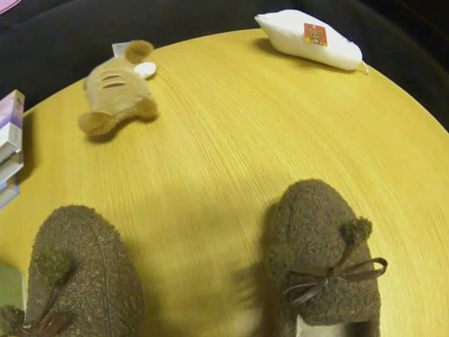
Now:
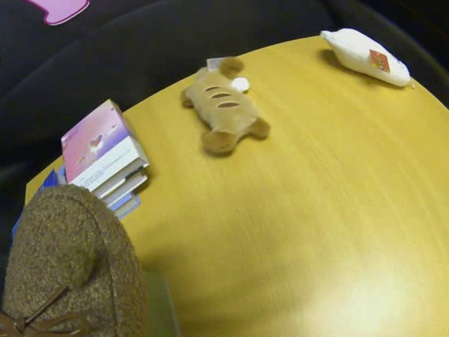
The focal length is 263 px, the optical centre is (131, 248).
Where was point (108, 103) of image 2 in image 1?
[13, 93]
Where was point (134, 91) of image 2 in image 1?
[49, 83]
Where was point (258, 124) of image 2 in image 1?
[143, 104]
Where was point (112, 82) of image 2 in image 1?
[29, 74]
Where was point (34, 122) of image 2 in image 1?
out of view
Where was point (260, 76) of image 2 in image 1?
[176, 63]
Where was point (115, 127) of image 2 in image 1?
[5, 115]
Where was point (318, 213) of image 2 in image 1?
[196, 200]
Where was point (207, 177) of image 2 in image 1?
[83, 163]
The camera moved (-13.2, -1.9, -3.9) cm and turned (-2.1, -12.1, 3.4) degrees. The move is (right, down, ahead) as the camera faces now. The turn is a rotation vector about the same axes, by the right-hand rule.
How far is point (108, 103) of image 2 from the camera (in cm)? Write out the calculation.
Same point in image 1: (13, 93)
Lens distortion: too large to triangulate
Estimated depth ≈ 50.1 cm
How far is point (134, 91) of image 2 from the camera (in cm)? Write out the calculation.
Same point in image 1: (49, 83)
Lens distortion: too large to triangulate
Estimated depth ≈ 57.6 cm
